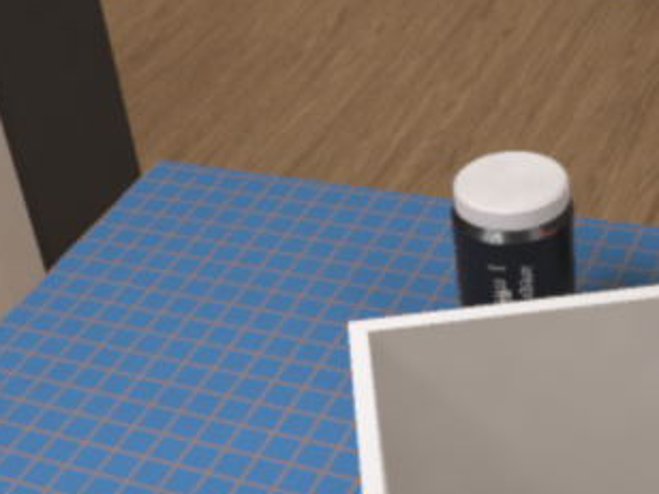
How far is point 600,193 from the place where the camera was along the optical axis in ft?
7.844

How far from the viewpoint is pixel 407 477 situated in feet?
1.839

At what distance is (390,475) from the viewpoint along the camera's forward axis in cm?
55.9

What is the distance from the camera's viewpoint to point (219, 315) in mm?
911

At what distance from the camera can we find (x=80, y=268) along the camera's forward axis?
0.979 m

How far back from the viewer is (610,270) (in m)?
0.900

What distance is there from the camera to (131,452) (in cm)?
80.7

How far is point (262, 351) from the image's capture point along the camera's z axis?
2.864 feet

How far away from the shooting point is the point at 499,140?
258.2 centimetres
